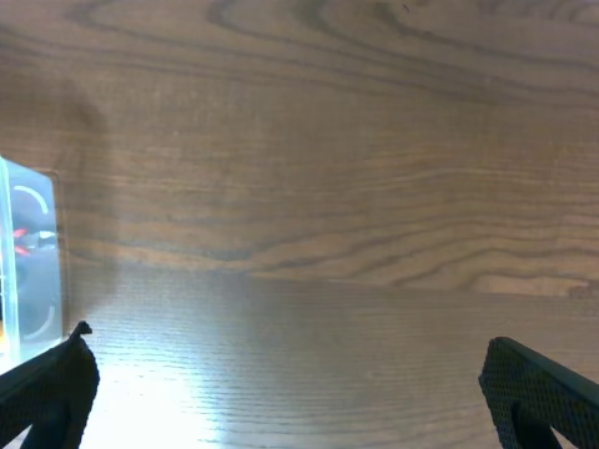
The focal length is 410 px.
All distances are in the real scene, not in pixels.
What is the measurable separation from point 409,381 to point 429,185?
0.640 ft

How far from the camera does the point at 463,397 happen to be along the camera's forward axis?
0.404 metres

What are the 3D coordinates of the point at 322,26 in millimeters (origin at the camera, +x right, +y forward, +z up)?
(23, 411, 201)

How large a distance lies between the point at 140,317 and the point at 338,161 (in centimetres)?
24.7

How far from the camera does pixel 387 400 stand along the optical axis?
0.399 meters

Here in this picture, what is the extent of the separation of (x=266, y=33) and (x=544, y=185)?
1.061ft

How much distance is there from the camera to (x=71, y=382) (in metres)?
0.084

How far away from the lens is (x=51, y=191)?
38.5cm

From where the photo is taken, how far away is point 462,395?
1.327 feet

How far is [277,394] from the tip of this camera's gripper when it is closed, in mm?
325

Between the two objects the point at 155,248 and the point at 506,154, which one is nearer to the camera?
the point at 155,248

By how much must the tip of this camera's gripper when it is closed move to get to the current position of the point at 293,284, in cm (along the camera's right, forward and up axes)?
(-0.2, 30.3, -2.5)

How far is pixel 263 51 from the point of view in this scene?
40.5cm

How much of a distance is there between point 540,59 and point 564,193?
142 millimetres

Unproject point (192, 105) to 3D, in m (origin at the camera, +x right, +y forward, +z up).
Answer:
(-0.106, 0.398, 0.118)

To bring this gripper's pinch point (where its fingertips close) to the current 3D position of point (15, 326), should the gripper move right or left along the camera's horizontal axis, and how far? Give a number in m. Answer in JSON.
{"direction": "left", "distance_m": 0.202}

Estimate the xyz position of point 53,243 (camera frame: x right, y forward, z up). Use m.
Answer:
(-0.239, 0.383, -0.019)

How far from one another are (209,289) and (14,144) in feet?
0.784

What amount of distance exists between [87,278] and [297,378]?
0.225m

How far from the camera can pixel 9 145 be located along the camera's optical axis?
0.383m

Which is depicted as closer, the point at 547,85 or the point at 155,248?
the point at 155,248

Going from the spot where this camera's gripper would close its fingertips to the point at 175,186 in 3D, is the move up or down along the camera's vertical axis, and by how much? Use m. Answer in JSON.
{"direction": "up", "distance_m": 0.072}

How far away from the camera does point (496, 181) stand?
417mm

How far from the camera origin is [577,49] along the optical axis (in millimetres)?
429

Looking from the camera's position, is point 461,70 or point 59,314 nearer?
point 59,314
